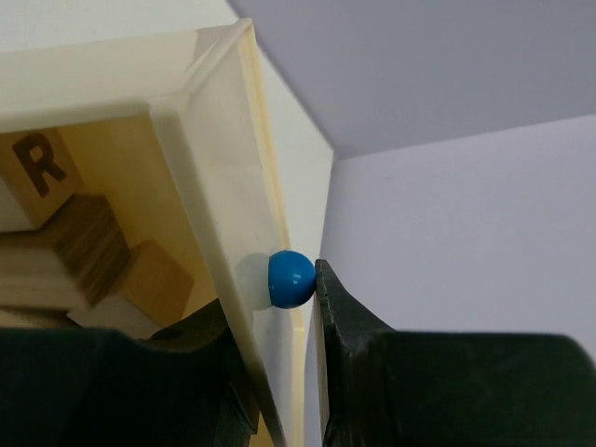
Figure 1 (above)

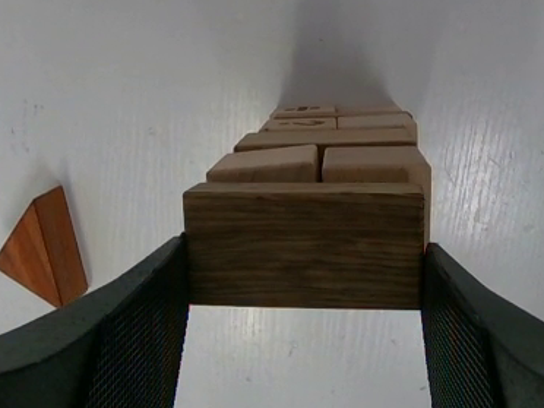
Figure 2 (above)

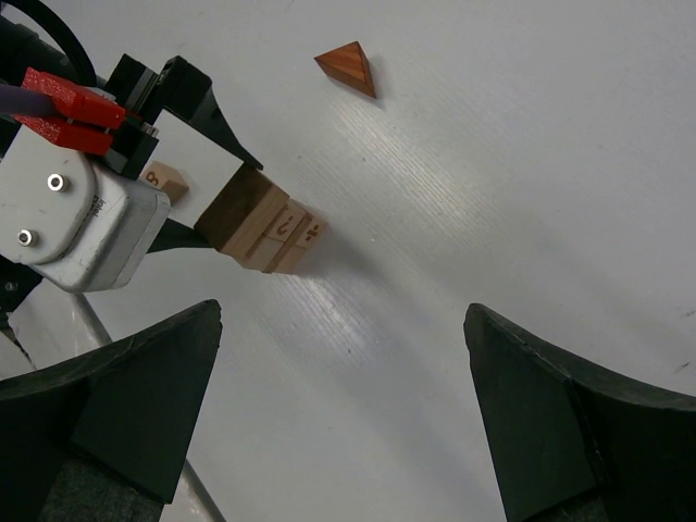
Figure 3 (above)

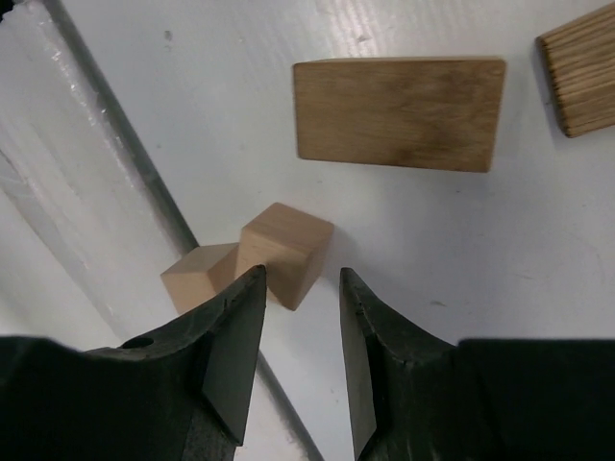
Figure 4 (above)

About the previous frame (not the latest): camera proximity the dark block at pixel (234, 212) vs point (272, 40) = The dark block at pixel (234, 212).
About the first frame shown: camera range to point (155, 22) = 37 cm.
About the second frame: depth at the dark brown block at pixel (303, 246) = 14 cm.
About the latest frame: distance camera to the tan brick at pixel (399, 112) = 11 cm.
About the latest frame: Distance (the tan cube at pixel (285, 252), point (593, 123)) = 10 cm.
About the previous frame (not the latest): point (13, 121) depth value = 18 cm.
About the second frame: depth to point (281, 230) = 14 cm.
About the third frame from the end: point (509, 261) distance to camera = 29 cm.
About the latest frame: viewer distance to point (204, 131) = 17 cm.
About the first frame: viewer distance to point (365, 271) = 62 cm.
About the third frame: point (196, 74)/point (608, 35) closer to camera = Point (196, 74).
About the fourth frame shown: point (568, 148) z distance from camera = 12 cm.
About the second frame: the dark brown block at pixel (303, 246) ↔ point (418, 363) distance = 21 cm.
